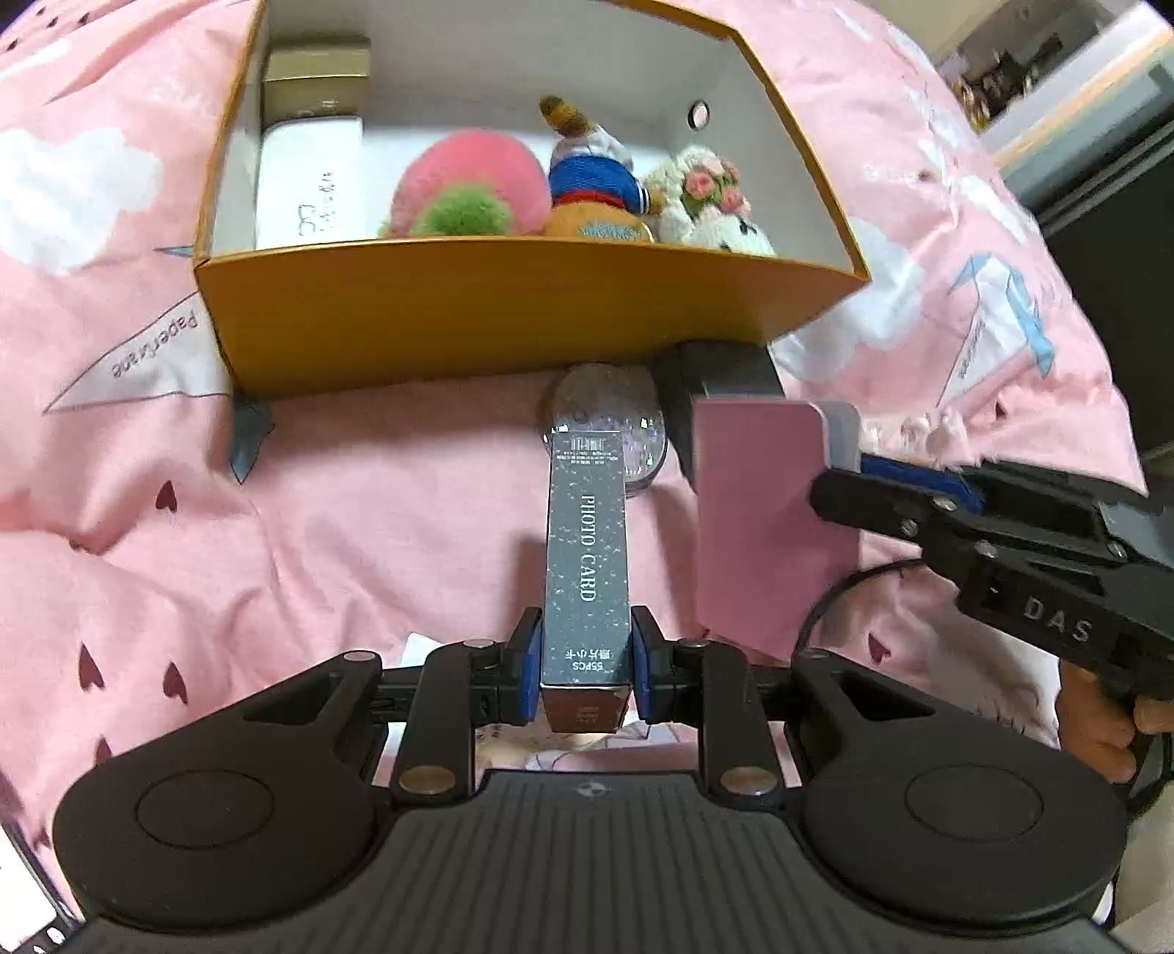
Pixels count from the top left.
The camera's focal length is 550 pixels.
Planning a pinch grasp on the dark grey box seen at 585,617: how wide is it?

21 millimeters

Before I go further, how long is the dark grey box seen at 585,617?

91 millimeters

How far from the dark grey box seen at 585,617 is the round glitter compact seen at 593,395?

165 millimeters

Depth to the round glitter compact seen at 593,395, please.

280 millimeters

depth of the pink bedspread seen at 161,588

156 millimeters

